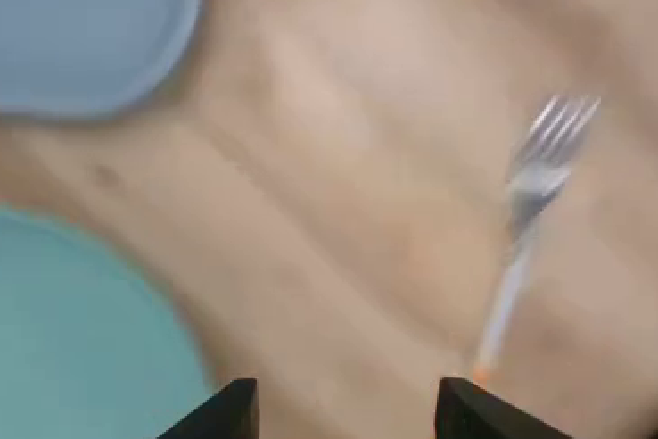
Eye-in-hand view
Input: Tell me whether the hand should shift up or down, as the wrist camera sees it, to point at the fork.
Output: up
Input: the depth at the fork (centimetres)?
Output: 31.0
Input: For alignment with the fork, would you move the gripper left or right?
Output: right
